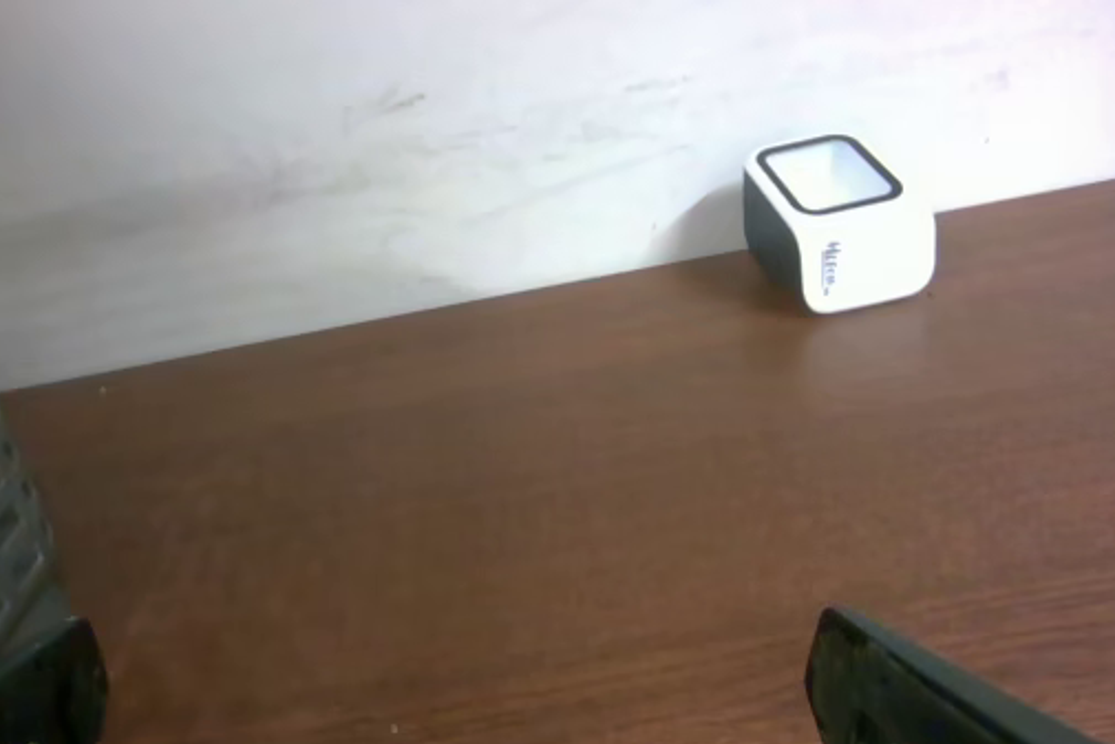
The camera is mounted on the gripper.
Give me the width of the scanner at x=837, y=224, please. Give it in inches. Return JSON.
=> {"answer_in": 4.9}
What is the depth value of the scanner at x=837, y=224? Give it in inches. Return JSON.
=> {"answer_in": 18.4}
